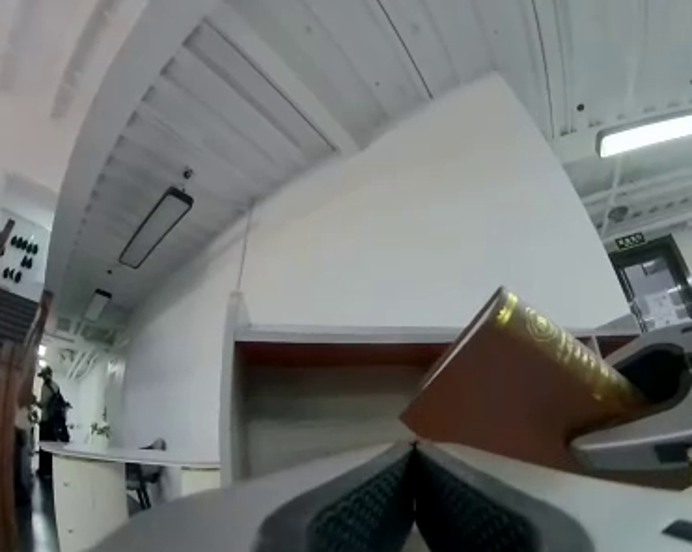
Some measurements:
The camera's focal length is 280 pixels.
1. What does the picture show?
A gripper's wide-angle view of a brown book with gold lettering held by another gripper in front of a shelf, in a white room with ceiling lights.
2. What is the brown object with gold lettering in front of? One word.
Shelf
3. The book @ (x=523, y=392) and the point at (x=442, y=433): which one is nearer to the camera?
the book @ (x=523, y=392)
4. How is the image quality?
The image is somewhat soft and grainy, with strong wide-angle distortion.
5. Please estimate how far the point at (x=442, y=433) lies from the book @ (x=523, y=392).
approx. 10.2 centimeters
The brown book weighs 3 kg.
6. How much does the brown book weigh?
The brown book weighs 3 kg.
